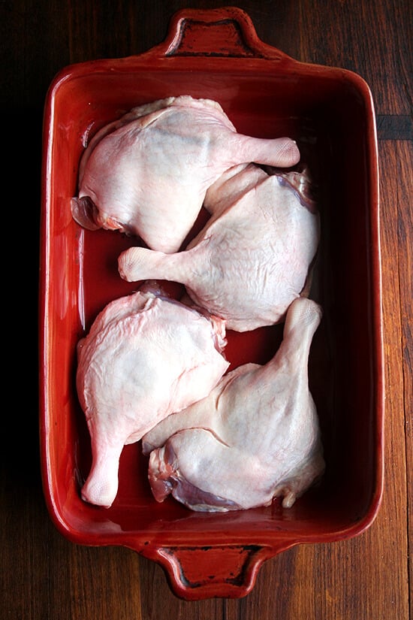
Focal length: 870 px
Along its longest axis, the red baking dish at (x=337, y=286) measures 0.370 metres.
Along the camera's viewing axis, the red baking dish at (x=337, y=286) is 0.590 metres out.
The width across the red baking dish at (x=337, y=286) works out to 0.215 metres.
